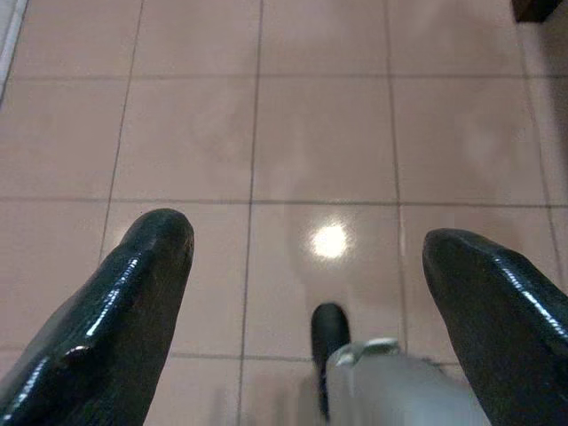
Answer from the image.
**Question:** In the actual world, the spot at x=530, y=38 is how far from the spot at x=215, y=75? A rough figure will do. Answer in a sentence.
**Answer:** distance from the spot at x=530, y=38 to the spot at x=215, y=75 is roughly 71 centimeters

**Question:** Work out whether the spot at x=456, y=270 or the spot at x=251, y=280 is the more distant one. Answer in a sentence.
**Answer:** When the spot at x=456, y=270 and the spot at x=251, y=280 are compared by camera distance, the farther is the spot at x=251, y=280.

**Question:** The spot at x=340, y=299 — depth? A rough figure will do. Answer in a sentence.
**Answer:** Seen from the camera, the spot at x=340, y=299 lies at a depth of 67 centimeters.

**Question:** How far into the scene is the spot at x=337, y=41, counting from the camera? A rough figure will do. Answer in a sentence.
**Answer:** Along the camera's viewing axis, the spot at x=337, y=41 is 82 centimeters out.

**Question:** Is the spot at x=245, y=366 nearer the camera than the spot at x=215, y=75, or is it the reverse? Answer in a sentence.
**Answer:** Looking at the spot at x=245, y=366 and the spot at x=215, y=75, the camera sits closer to the spot at x=245, y=366.

